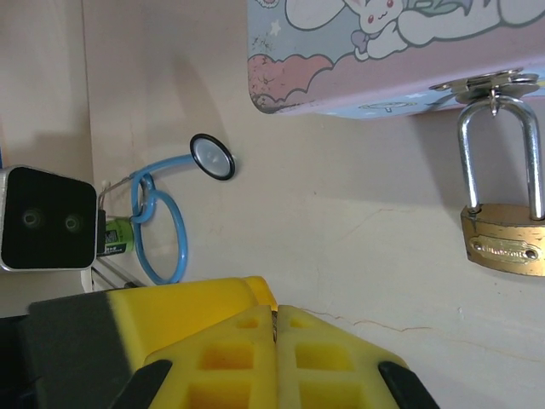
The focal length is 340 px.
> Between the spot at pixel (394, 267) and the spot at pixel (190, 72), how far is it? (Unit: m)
I'd say 0.263 metres.
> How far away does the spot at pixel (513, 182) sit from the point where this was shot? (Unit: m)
That's 0.140 metres.
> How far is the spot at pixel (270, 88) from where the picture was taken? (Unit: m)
0.139 metres, roughly.
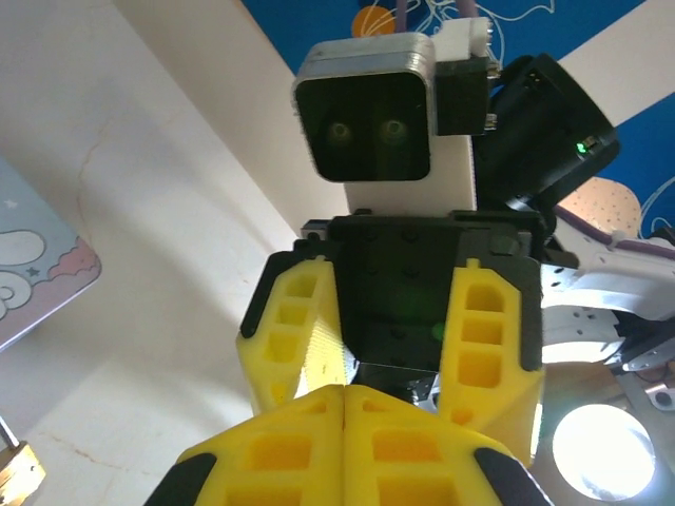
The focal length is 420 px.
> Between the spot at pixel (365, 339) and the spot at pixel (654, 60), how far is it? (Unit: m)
I'd say 0.650 metres.
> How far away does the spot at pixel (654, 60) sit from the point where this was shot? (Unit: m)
That's 0.568 metres.
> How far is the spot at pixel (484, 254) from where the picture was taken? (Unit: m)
0.137 metres, roughly.
